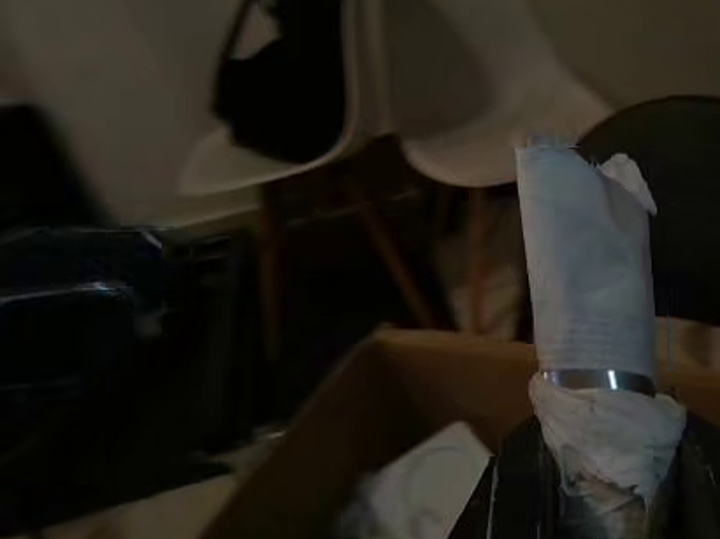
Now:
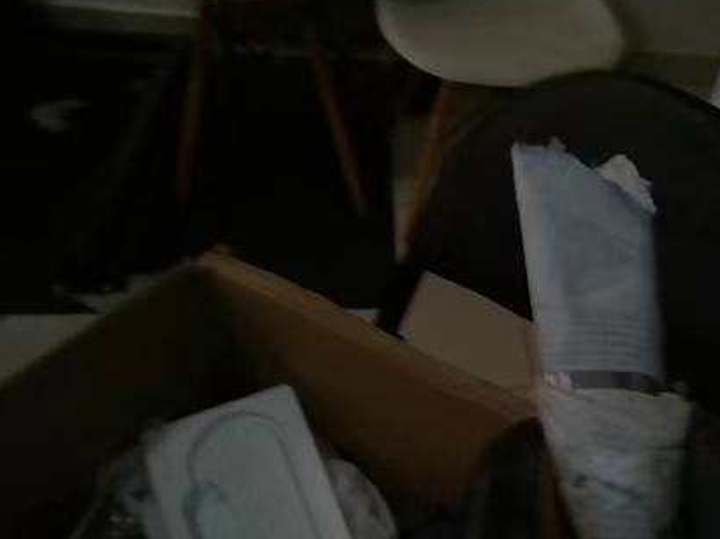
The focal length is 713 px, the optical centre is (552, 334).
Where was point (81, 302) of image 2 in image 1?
[218, 463]
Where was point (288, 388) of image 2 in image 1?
[461, 423]
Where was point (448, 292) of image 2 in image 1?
hidden
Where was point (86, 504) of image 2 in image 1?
out of view
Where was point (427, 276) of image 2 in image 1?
hidden
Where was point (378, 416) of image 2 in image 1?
hidden
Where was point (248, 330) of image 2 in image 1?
[418, 385]
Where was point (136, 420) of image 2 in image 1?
[351, 478]
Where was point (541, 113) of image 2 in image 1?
[604, 148]
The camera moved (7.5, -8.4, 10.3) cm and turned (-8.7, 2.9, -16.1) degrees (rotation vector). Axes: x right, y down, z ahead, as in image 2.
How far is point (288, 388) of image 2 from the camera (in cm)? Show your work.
Same point in image 1: (461, 423)
Lens distortion: small
Corrected for the turn = (461, 423) rotated by (8.7, -2.9, 16.1) degrees = (419, 282)
Shift in x = 419 - 288 = 131 px
Pixels from centre = 419 - 552 = -133 px
Depth = (focal length × move right - pixels from centre × move ahead) / shift = (713 × 7.5 - (-133) × 10.3) / 131 = (5347.5 - (-1369.9)) / 131 = 6717.4 / 131 = 51.3 cm
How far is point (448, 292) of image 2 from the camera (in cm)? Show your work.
Same point in image 1: hidden, so can't triangulate
Depth by eye ≈ 53.8 cm
